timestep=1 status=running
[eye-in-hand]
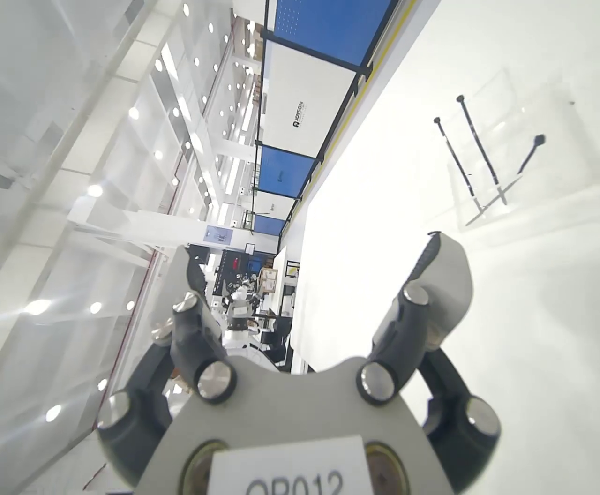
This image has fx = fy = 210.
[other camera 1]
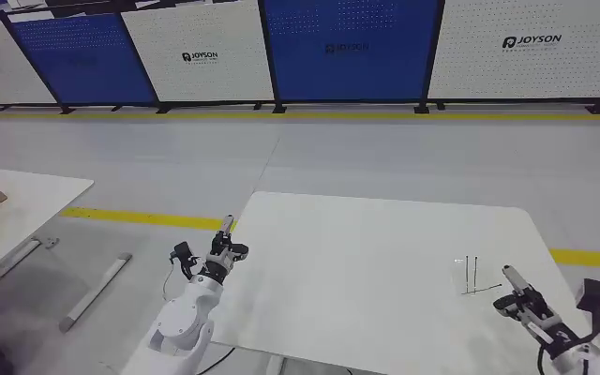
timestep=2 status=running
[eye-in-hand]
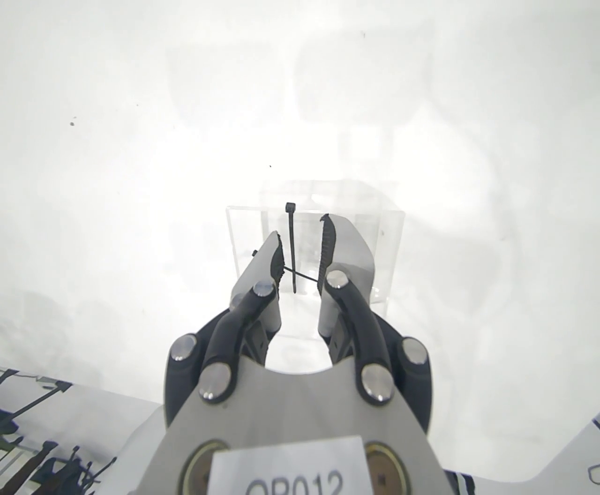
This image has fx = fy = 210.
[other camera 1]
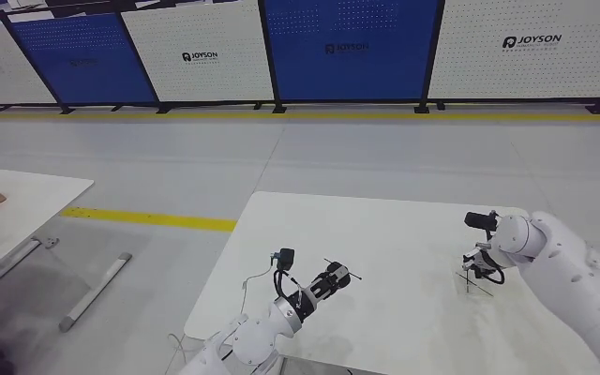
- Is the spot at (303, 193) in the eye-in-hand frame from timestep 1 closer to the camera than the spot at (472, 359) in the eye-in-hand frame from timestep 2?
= no
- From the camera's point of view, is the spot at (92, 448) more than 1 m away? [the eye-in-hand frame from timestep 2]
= yes
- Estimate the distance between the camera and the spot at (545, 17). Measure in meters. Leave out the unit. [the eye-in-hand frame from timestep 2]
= 0.09
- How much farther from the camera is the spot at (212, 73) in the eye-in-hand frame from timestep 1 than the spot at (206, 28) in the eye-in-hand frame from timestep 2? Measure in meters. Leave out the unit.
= 4.28
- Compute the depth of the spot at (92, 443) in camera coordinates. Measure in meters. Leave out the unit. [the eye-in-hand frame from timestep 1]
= 3.26
